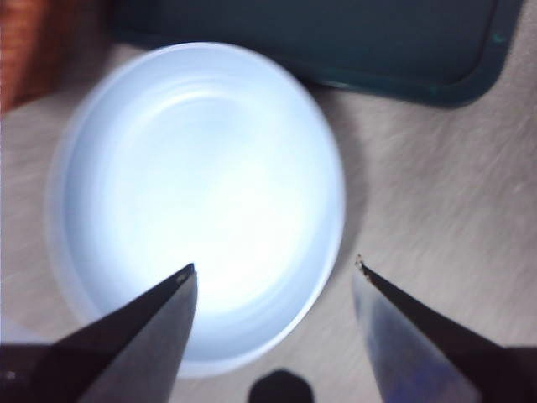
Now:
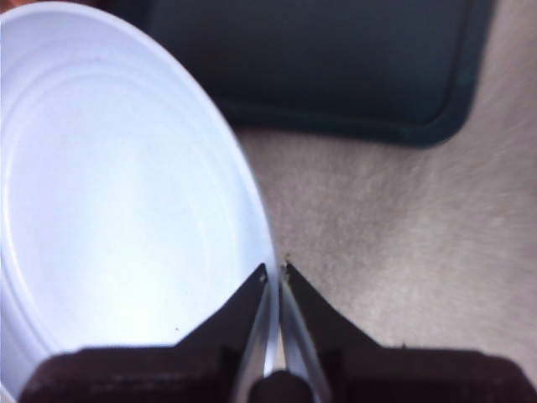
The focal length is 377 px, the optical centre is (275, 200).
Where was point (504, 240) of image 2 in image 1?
[523, 206]
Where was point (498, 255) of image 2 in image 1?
[515, 221]
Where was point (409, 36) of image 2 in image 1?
out of view
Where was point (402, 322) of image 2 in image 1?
[411, 283]
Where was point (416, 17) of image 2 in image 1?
out of view
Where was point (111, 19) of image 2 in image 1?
moved
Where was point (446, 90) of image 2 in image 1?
[479, 49]
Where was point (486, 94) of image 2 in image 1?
[518, 56]
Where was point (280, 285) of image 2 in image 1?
on the gripper
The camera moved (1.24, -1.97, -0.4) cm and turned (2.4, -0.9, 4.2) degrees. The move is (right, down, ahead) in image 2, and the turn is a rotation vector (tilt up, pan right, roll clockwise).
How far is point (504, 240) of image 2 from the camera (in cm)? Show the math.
Same point in image 1: (523, 206)
Lens distortion: small
Without the rotation = (523, 206) rotated by (-2.4, 0.9, -4.2) degrees = (532, 203)
Parallax in y = 203 − 240 = -37 px
Pixels from centre = 203 − 200 = 3 px
Depth = (focal length × move down − pixels from centre × move ahead) / parallax = (377 × (-1.97) − 3 × (-0.4)) / (-37) = (-742.69 − (-1.2)) / (-37) = -741.49 / (-37) = 20.0 cm
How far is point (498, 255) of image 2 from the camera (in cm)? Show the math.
Same point in image 1: (515, 221)
Lens distortion: small
Without the rotation = (515, 221) rotated by (-2.4, 0.9, -4.2) degrees = (525, 219)
Parallax in y = 219 − 255 = -36 px
Pixels from centre = 219 − 200 = 19 px
Depth = (focal length × move down − pixels from centre × move ahead) / parallax = (377 × (-1.97) − 19 × (-0.4)) / (-36) = (-742.69 − (-7.6)) / (-36) = -735.09 / (-36) = 20.4 cm
